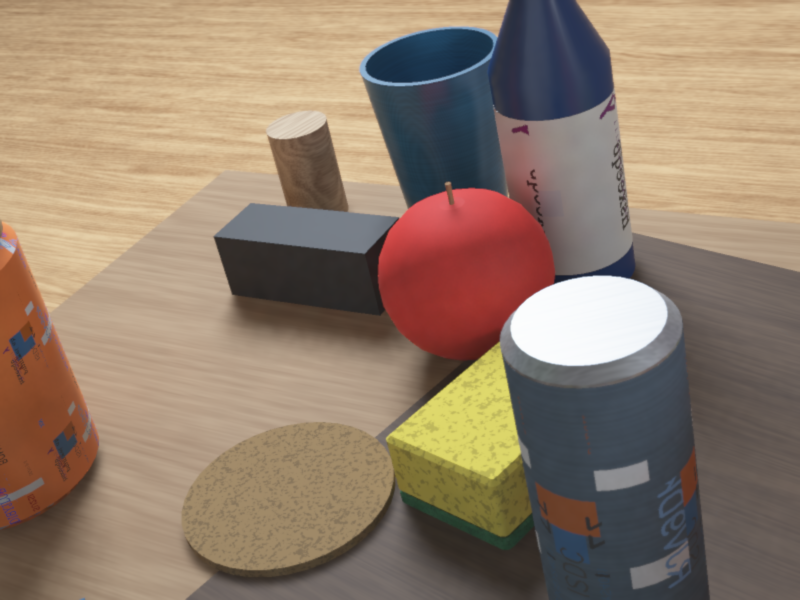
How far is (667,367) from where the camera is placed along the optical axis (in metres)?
0.36

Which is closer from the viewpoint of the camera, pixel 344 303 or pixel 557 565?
pixel 557 565

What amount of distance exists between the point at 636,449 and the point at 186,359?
335mm

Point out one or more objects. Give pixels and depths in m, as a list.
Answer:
- cylinder (307, 161): 0.720 m
- block (305, 256): 0.651 m

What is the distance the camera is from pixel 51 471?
558 millimetres

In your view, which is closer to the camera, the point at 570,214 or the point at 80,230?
the point at 570,214

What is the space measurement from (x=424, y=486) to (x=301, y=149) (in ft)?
0.89

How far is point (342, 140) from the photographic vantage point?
7.998 ft

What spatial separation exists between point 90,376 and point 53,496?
105 mm

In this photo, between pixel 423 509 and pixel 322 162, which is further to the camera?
pixel 322 162

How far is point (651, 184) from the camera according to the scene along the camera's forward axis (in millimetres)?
2060

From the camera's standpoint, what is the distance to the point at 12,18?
11.645 ft

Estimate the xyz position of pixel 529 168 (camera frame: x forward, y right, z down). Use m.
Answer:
(0.592, 0.060, -0.061)

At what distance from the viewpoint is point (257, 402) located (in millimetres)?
607

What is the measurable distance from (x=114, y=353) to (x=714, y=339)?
12.00 inches

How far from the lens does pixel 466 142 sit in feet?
2.11

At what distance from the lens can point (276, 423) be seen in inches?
23.22

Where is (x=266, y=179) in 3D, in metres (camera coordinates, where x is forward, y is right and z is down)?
(0.810, -0.084, -0.076)
